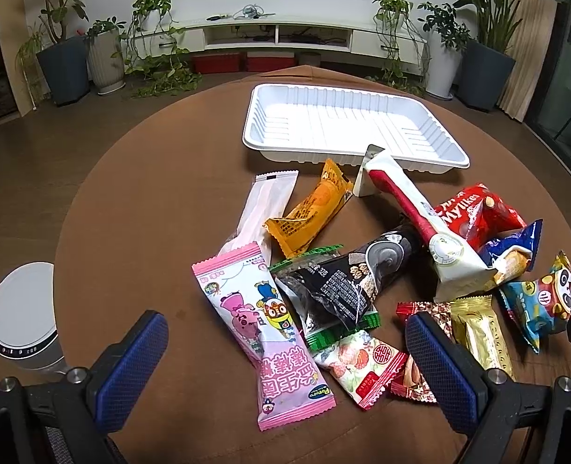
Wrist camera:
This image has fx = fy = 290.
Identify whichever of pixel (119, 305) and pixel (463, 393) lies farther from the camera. pixel (119, 305)
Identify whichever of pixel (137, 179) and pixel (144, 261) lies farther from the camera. pixel (137, 179)
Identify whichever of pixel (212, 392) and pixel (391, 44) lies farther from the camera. pixel (391, 44)
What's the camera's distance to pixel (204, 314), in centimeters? 23.7
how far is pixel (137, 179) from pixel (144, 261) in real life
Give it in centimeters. 14.1
